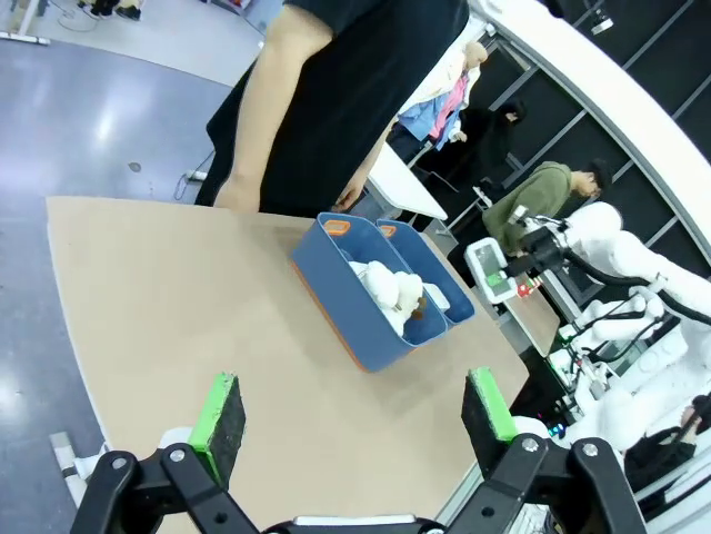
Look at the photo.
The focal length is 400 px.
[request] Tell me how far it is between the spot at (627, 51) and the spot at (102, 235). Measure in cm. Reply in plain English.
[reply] Measured in 3D, the distance from the spot at (627, 51) to the spot at (102, 235) is 532.4 cm.
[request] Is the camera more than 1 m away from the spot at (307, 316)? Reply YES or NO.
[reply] NO
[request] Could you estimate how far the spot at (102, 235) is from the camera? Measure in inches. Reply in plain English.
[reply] The spot at (102, 235) sits 17.2 in from the camera.
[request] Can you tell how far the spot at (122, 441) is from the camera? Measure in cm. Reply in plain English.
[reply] The distance from the camera to the spot at (122, 441) is 30.8 cm.
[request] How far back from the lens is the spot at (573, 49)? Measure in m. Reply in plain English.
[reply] The camera sees the spot at (573, 49) at a depth of 3.818 m.
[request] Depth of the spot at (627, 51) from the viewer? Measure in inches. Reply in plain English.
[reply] From the viewpoint of this photo, the spot at (627, 51) is 136.6 in away.
